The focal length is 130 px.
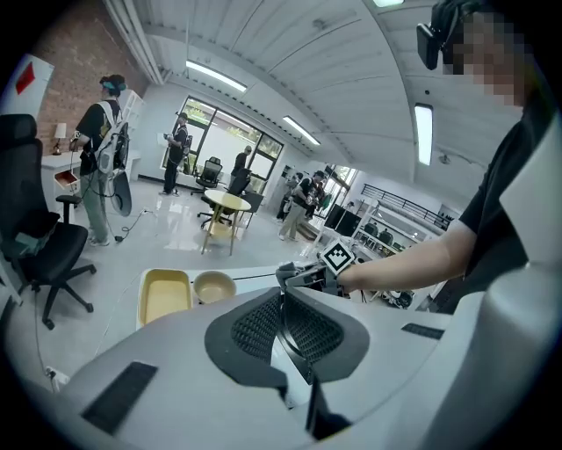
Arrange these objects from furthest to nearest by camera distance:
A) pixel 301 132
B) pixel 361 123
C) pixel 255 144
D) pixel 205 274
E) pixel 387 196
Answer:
pixel 387 196, pixel 255 144, pixel 301 132, pixel 361 123, pixel 205 274

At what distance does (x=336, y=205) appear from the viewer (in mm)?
2593

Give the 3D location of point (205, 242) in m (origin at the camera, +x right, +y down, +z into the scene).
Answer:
(-0.981, 0.239, 1.541)

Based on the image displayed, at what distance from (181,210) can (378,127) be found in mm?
4188

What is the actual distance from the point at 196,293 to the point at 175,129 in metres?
4.71

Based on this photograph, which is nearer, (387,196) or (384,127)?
(384,127)

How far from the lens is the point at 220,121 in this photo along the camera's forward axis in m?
3.32

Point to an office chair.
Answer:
(63, 251)

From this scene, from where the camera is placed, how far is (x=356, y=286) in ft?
1.00

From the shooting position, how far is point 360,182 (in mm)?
5209

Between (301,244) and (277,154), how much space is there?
3.64 metres

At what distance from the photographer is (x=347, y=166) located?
161.24 inches

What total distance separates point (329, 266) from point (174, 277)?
429 mm

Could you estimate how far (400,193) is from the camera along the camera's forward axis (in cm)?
453.3

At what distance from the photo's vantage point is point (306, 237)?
4.22 m

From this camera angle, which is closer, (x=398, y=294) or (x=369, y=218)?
(x=398, y=294)

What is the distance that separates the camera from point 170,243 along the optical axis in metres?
1.42

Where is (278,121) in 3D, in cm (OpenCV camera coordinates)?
(-11.0, -327.3, 365.7)
